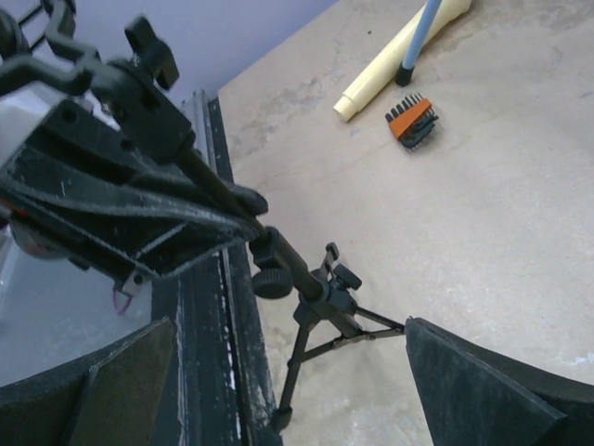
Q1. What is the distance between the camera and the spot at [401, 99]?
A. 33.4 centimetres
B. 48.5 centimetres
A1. B.

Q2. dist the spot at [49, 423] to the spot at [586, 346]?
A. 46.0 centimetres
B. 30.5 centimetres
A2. B.

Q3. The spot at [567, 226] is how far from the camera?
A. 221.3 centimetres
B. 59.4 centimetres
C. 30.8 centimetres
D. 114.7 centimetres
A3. C.

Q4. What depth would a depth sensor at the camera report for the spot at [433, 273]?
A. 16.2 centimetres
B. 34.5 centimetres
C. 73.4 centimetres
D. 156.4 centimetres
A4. B.

